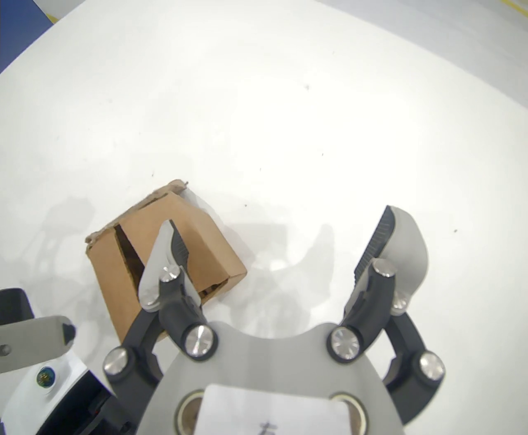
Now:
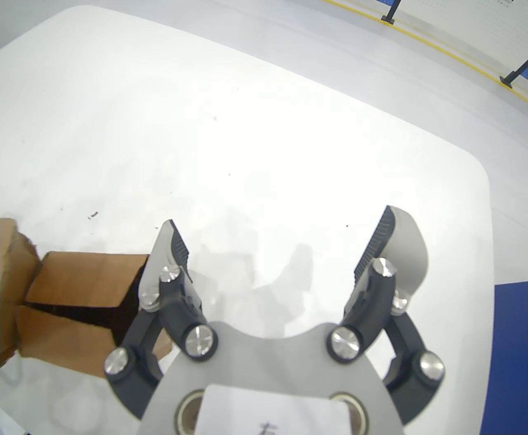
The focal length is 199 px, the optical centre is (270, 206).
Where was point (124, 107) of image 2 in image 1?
[210, 69]
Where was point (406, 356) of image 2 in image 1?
on the gripper
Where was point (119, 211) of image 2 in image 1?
[207, 183]
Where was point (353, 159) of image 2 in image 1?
[471, 149]
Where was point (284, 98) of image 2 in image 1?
[390, 66]
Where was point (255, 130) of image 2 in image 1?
[355, 103]
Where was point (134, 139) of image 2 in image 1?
[221, 106]
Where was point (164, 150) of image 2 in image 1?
[253, 120]
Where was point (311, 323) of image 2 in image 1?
hidden
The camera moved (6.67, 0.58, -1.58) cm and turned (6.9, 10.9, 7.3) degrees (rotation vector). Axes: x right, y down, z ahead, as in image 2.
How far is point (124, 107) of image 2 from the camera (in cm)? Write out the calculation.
Same point in image 1: (210, 69)
Lens distortion: too large to triangulate
Depth ≈ 29.1 cm
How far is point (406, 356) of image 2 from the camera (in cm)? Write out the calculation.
Same point in image 1: it moves with the camera, so can't triangulate
Depth ≈ 6.7 cm
